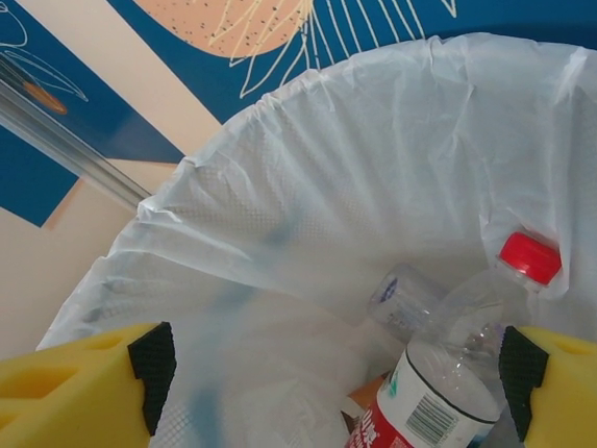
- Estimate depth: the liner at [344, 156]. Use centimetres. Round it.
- About 25 centimetres.
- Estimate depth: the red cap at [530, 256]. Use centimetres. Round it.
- About 23 centimetres.
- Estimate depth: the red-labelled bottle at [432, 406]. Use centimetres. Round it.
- About 23 centimetres.
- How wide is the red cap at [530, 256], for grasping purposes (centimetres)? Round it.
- About 2 centimetres.
